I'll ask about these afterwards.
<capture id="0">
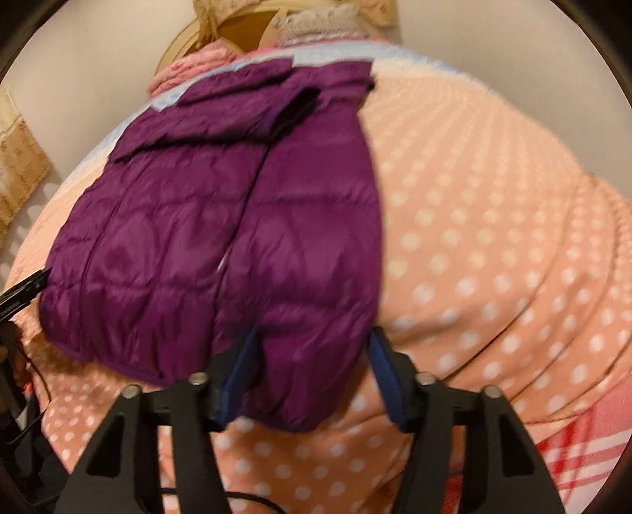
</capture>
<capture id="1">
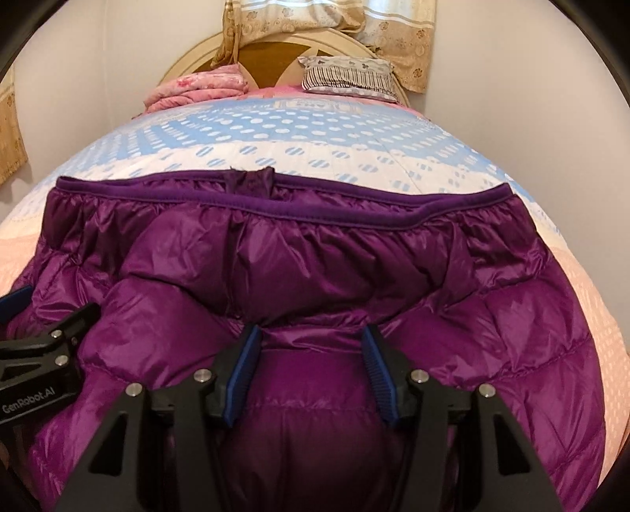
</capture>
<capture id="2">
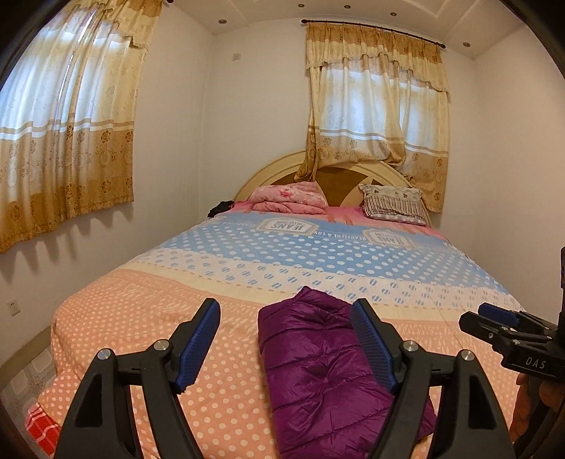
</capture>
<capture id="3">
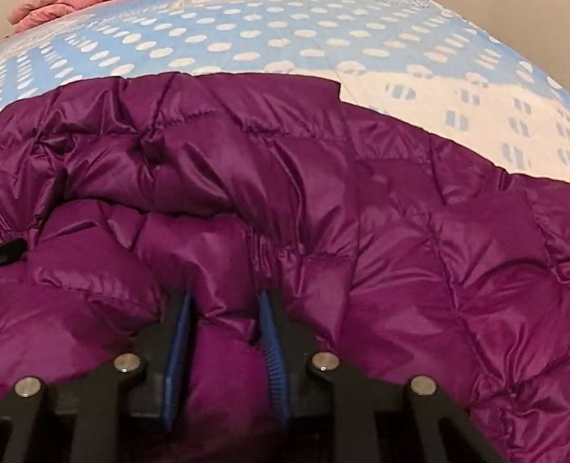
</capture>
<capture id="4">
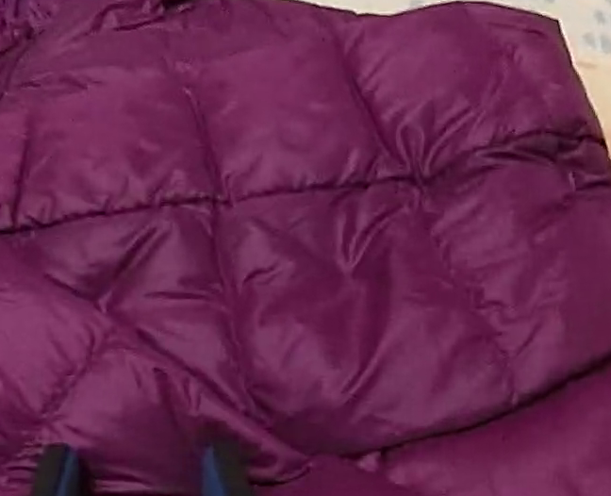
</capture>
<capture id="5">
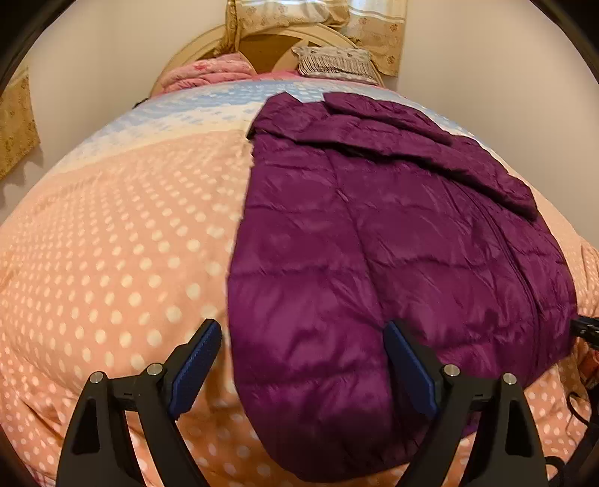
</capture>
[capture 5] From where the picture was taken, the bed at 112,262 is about 0.147 meters away.
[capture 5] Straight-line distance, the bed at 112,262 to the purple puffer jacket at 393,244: 0.221 meters.
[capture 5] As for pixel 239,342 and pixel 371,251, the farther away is pixel 371,251.
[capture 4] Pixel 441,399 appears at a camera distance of 0.120 meters.
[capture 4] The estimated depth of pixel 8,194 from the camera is 0.173 meters.
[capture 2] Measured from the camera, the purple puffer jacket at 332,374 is 0.274 meters away.
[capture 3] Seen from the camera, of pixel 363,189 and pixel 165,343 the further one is pixel 363,189.
